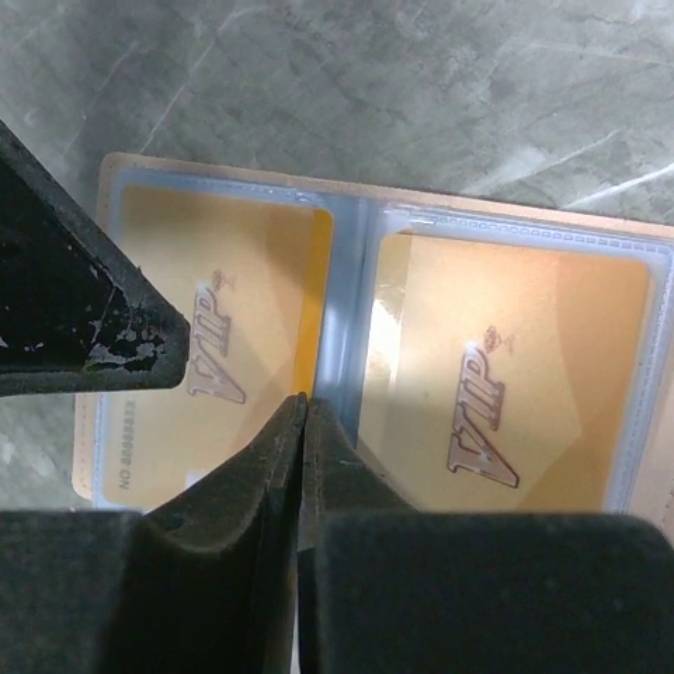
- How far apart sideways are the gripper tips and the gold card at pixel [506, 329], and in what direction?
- Just about 4.3 cm to the right.
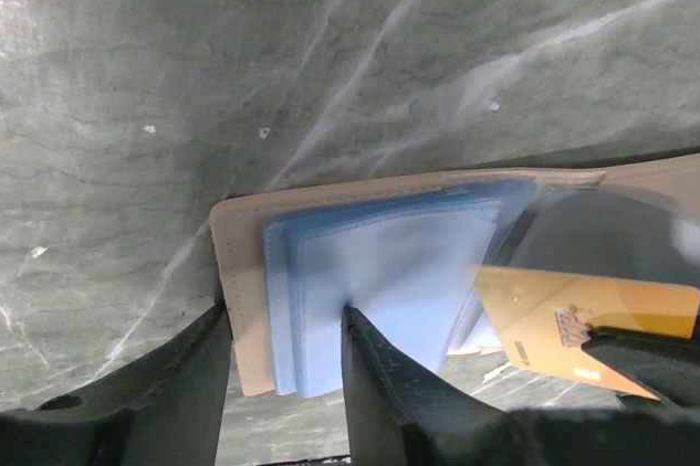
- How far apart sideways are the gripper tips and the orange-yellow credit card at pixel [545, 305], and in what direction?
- Just about 8.2 cm to the right.
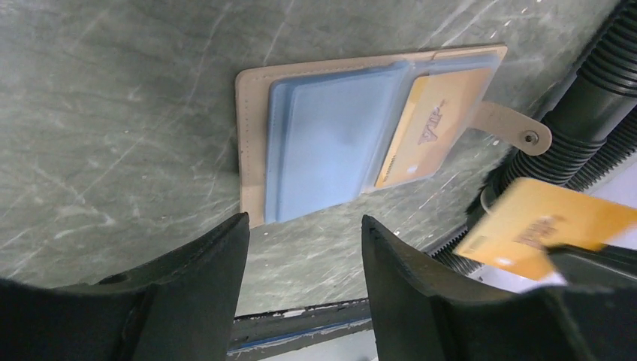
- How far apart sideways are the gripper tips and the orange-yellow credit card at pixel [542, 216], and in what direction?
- Just about 12.2 cm to the right.
